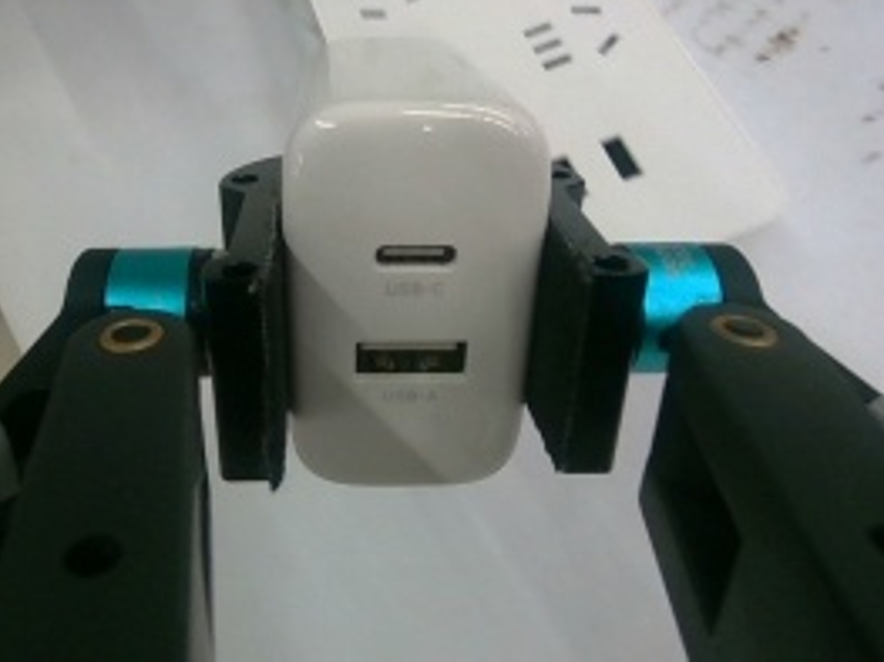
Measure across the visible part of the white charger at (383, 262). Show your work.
Actual size ≈ 3.1 cm
Endpoints: (290, 262), (536, 262)
Size in the image = 536 - 290 = 246 px
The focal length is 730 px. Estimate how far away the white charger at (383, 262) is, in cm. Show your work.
Distance from the camera = focal length · actual size / size in the image = 730 · 3.1 / 246 = 9.2 cm
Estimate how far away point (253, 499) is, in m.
0.193
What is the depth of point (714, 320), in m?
0.076
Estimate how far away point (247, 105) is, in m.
0.253
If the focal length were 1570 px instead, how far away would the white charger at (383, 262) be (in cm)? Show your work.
Distance from the camera = focal length · actual size / size in the image = 1570 · 3.1 / 246 = 19.8 cm
